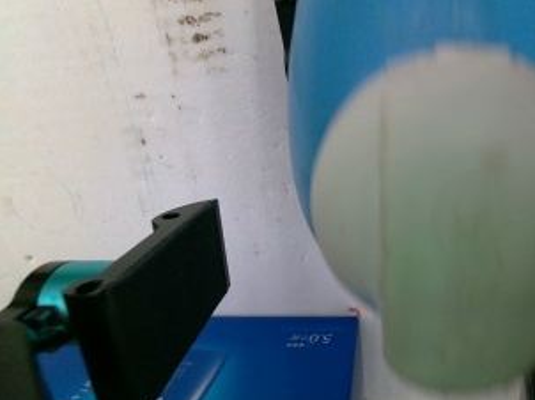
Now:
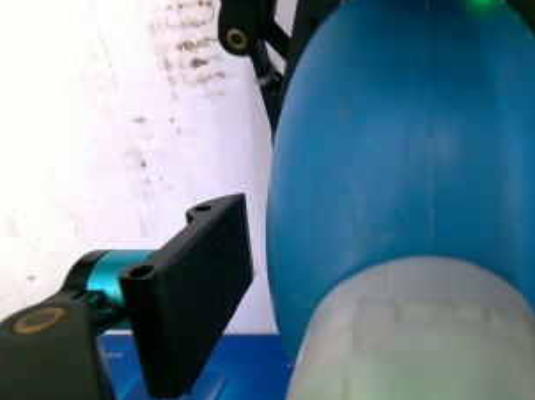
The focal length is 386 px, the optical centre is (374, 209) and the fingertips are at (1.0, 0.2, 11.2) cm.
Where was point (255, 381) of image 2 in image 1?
[254, 359]
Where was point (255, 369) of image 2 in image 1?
[255, 348]
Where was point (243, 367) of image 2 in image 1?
[242, 346]
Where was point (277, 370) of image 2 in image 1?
[277, 350]
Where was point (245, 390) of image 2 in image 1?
[244, 368]
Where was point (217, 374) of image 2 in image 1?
[215, 352]
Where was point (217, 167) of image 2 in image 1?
[217, 144]
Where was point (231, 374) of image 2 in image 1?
[230, 352]
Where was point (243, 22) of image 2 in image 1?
out of view
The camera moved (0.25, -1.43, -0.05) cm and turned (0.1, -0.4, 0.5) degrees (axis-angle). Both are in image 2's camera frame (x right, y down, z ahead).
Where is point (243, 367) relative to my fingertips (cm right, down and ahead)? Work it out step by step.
In image 1: (242, 346)
Lens distortion: small
Without the rotation = (242, 346) rotated by (-0.1, 0.4, -0.5) degrees = (246, 348)
Disparity in y = 348 - 367 = -19 px
Pixels from centre = 348 - 209 = 139 px
Depth = (focal length · move down - pixels from centre · move ahead) / disparity = (386 · (-1.43) - 139 · (-0.05)) / (-19) = (-551.98 - (-6.95)) / (-19) = -545.03 / (-19) = 28.7 cm
Right of the camera ≈ -9.8 cm
Down from the camera ≈ 11.9 cm
From the fingertips = (right, down, depth) - fingertips = (-9.8, 11.9, 28.7) - (1.0, 0.2, 11.2) = (-10.8, 11.7, 17.5) cm
Between the fingers? no
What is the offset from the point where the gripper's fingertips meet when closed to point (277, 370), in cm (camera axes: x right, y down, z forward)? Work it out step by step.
In image 1: (277, 350)
Lens distortion: small
Without the rotation = (277, 350) rotated by (-0.1, 0.4, -0.5) degrees = (281, 351)
Disparity in y = 351 - 370 = -19 px
Pixels from centre = 351 - 209 = 142 px
Depth = (focal length · move down - pixels from centre · move ahead) / disparity = (386 · (-1.43) - 142 · (-0.05)) / (-19) = (-551.98 - (-7.1)) / (-19) = -544.88 / (-19) = 28.7 cm
Right of the camera ≈ -7.3 cm
Down from the camera ≈ 12.1 cm
From the fingertips = (right, down, depth) - fingertips = (-7.3, 12.1, 28.7) - (1.0, 0.2, 11.2) = (-8.3, 11.9, 17.5) cm
Between the fingers? no
